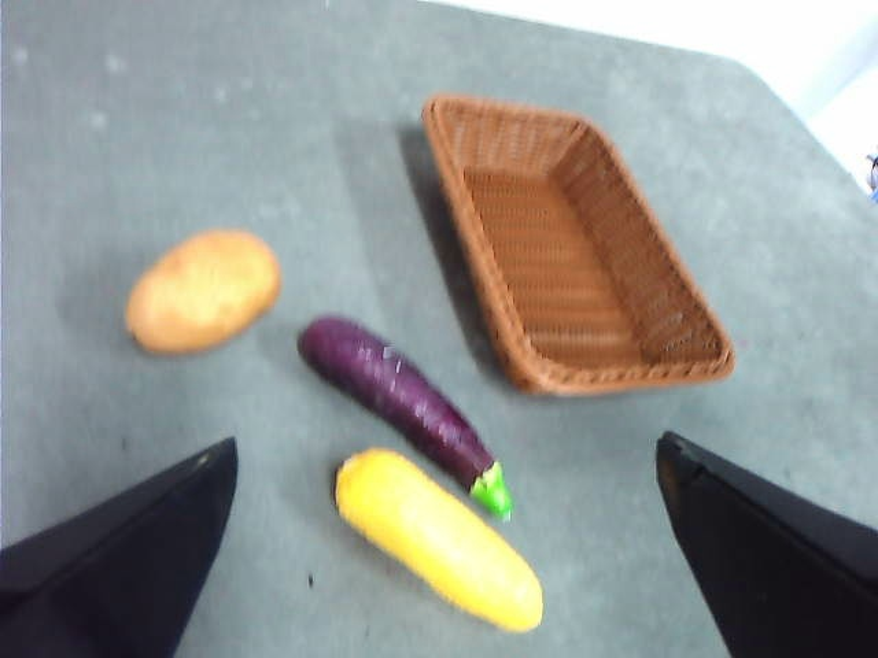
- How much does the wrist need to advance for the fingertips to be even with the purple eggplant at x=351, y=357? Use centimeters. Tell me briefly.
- Looks like 23 centimetres.
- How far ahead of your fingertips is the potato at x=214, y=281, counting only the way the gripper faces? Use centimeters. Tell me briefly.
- 22 centimetres in the pointing direction.
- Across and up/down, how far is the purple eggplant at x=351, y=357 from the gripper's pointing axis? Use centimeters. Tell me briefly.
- The gripper should go 6 centimetres left and 8 centimetres down.
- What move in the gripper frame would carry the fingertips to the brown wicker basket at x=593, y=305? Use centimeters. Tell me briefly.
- Go 12 centimetres right, 10 centimetres down and 40 centimetres forward.
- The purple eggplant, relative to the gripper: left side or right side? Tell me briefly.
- Hmm, left.
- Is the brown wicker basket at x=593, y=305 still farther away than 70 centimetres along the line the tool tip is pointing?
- no
